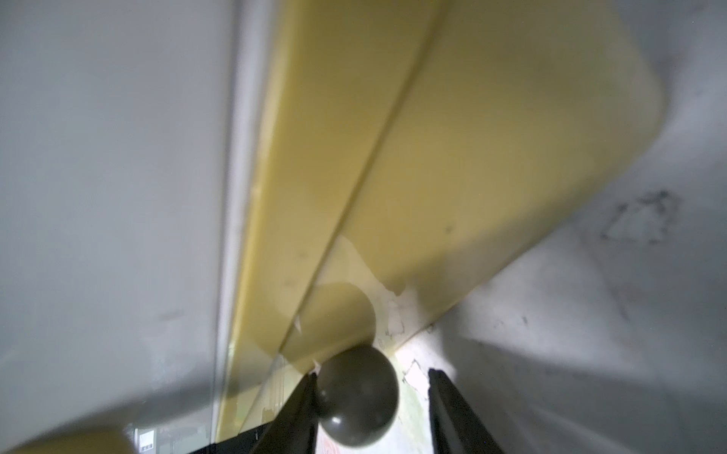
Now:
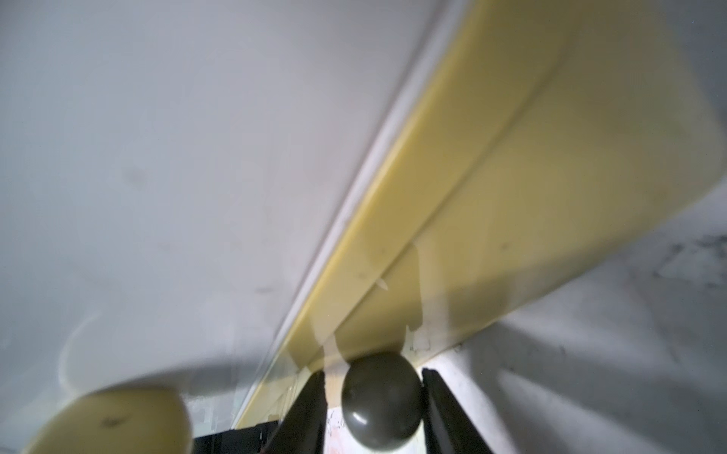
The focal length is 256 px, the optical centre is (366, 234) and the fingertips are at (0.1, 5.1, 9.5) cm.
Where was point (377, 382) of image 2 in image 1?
[349, 379]
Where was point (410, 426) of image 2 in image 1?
[385, 417]
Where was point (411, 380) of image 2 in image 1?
[384, 371]
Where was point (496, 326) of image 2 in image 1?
[462, 302]
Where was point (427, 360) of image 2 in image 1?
[403, 344]
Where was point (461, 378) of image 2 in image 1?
[435, 357]
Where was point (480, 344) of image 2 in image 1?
[449, 322]
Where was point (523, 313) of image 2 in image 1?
[486, 287]
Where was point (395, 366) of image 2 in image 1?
[366, 360]
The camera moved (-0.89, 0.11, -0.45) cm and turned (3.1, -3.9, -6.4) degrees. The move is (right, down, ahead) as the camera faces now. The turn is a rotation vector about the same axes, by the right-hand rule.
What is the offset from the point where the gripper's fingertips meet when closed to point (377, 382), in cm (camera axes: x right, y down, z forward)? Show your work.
Same point in image 1: (349, 379)
Lens distortion: small
Corrected for the turn = (349, 379) rotated by (-3.1, 3.9, 6.4) degrees = (349, 395)
Disparity in x = 349 - 377 = -28 px
Pixels from centre = 349 - 366 = -17 px
Depth = (focal length * move right - pixels from centre * move ahead) / disparity = (256 * (-0.89) - (-17) * (-0.45)) / (-28) = (-227.84 - 7.65) / (-28) = -235.49 / (-28) = 8.4 cm
Right of the camera ≈ 0.4 cm
Down from the camera ≈ 4.5 cm
From the fingertips = (right, down, depth) - fingertips = (0.4, 4.5, 8.4) - (0.1, 5.1, 9.5) = (0.3, -0.6, -1.1) cm
If I closed now, would that point be between the fingertips? yes
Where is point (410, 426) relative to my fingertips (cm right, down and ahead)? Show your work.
Same point in image 1: (385, 417)
Lens distortion: small
Corrected for the turn = (385, 417) rotated by (-3.1, 3.9, 6.4) degrees = (381, 442)
Disparity in x = 381 - 410 = -29 px
Pixels from centre = 381 - 366 = 15 px
Depth = (focal length * move right - pixels from centre * move ahead) / disparity = (256 * (-0.89) - 15 * (-0.45)) / (-29) = (-227.84 - (-6.75)) / (-29) = -221.09 / (-29) = 7.6 cm
Right of the camera ≈ 1.3 cm
Down from the camera ≈ 5.3 cm
From the fingertips = (right, down, depth) - fingertips = (1.3, 5.3, 7.6) - (0.1, 5.1, 9.5) = (1.2, 0.2, -1.9) cm
If I closed now, would that point be between the fingertips? yes
